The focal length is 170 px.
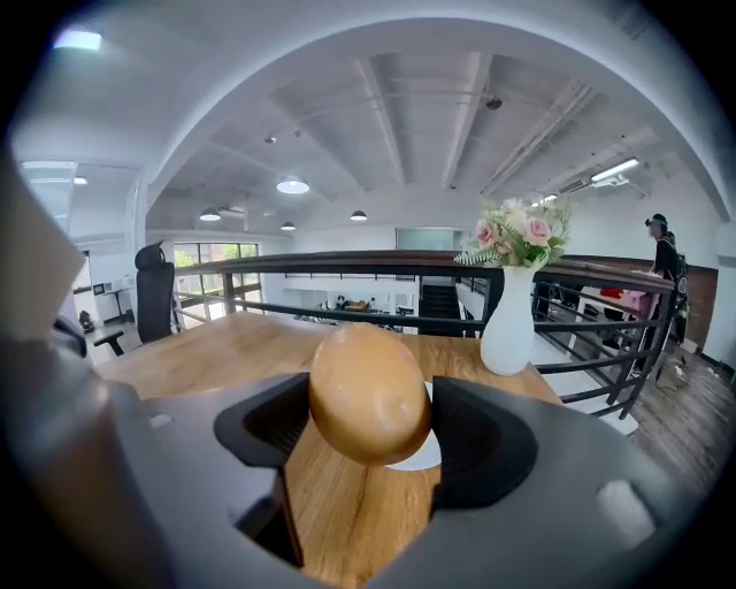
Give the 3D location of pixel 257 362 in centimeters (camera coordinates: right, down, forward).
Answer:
(-24.8, 15.3, 32.4)

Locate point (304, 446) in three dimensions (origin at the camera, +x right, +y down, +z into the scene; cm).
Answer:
(-8.0, 18.6, 16.1)

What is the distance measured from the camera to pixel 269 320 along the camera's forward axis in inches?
22.76

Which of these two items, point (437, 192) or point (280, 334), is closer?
point (280, 334)

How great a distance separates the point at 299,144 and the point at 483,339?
449.4cm

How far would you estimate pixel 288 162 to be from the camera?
3.448 meters

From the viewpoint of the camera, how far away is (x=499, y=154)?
104.27 inches

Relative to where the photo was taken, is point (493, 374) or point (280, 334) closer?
point (493, 374)

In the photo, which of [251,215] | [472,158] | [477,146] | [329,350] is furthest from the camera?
[251,215]

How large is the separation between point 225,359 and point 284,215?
6.568 meters

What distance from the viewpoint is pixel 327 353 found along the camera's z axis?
3.58 inches

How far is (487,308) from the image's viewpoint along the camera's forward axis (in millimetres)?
507

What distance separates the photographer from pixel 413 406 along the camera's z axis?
0.237ft

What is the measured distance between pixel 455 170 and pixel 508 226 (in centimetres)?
510.3

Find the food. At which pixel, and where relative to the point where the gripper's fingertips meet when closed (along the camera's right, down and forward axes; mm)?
(369, 391), offset (7, -9, -36)

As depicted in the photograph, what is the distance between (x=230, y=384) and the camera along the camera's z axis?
0.246 m

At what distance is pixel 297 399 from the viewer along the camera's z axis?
0.236 ft

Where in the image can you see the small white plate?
[420,452]
